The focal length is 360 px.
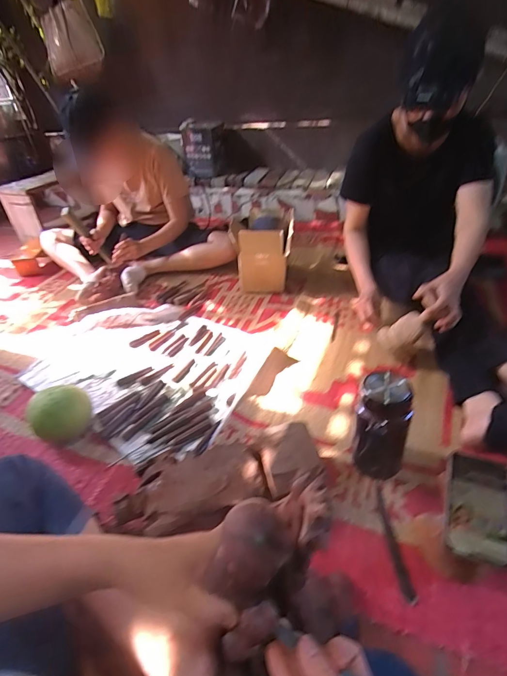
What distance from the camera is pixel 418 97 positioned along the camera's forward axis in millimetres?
767

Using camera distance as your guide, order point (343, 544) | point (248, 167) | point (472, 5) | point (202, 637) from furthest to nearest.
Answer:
1. point (248, 167)
2. point (472, 5)
3. point (343, 544)
4. point (202, 637)

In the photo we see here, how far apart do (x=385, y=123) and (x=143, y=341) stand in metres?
0.938

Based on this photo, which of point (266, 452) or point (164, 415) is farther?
point (164, 415)

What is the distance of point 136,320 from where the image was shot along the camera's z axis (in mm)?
1201

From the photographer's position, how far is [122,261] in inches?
56.58

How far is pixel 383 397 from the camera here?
0.618 meters

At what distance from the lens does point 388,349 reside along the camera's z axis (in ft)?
3.012

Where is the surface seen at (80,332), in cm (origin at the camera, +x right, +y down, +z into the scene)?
(-55.7, -1.6, 117.5)

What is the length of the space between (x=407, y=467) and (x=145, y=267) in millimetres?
1178

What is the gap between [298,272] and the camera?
1429mm

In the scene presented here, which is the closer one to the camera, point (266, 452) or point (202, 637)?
point (202, 637)

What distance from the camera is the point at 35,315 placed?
4.441 ft

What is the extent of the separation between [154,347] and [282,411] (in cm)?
45.7

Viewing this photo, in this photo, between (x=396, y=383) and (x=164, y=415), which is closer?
(x=396, y=383)

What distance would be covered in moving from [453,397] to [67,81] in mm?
2413

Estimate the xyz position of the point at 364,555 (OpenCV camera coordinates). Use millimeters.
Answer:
(186, 365, 610)

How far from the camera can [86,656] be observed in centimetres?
50.6

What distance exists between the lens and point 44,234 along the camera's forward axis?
1609mm

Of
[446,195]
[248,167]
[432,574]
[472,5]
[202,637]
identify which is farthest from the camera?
[248,167]

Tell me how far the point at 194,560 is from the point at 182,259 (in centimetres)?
124.2

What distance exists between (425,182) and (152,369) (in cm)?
94.5

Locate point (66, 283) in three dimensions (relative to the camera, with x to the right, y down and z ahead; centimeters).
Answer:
(-78.1, -22.7, 151.9)
